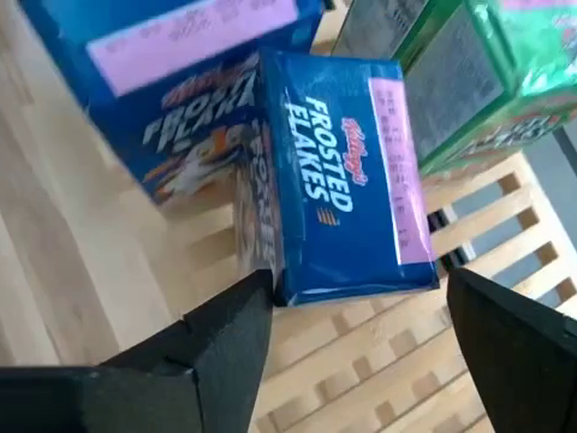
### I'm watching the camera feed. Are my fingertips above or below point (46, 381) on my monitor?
above

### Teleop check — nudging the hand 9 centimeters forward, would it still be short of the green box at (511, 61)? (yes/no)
no

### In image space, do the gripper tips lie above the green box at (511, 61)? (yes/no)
no

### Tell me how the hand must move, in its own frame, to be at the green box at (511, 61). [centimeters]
5 centimeters to the right, 6 centimeters up and 4 centimeters forward

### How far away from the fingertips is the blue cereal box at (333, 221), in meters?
0.02 meters

